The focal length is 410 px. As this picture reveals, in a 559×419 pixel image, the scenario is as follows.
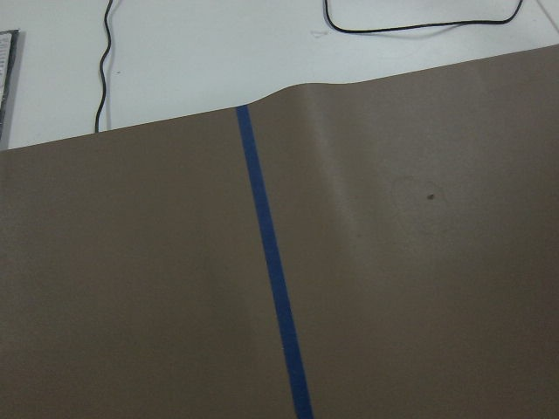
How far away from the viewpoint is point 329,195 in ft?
0.99

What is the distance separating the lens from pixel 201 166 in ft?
1.03

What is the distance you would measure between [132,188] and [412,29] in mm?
409

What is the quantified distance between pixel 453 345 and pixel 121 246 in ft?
0.77

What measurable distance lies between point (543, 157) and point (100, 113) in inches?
17.66

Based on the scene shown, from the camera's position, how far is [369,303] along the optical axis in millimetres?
268

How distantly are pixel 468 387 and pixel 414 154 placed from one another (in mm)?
165

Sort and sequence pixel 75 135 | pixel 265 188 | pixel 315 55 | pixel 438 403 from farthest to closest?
pixel 315 55 → pixel 75 135 → pixel 265 188 → pixel 438 403

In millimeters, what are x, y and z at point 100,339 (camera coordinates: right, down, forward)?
(-117, 83, 265)

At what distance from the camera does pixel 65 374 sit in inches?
10.09

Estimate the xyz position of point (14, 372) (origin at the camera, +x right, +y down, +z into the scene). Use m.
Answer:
(-0.170, 0.103, 0.258)

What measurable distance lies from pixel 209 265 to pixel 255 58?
1.038 ft

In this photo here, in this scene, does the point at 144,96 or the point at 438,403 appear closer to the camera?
the point at 438,403

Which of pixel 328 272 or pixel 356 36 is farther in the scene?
pixel 356 36

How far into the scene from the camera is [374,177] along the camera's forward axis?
307mm

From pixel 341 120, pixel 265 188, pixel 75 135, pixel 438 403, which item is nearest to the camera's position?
pixel 438 403

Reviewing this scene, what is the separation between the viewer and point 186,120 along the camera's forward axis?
13.13 inches

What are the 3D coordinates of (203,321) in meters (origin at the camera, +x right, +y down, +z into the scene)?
(-0.051, 0.072, 0.267)

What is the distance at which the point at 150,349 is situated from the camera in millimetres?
261

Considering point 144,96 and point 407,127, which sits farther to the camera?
point 144,96

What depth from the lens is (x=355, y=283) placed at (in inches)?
10.79

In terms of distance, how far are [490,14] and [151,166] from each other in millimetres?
478

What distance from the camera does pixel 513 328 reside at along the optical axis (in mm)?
259
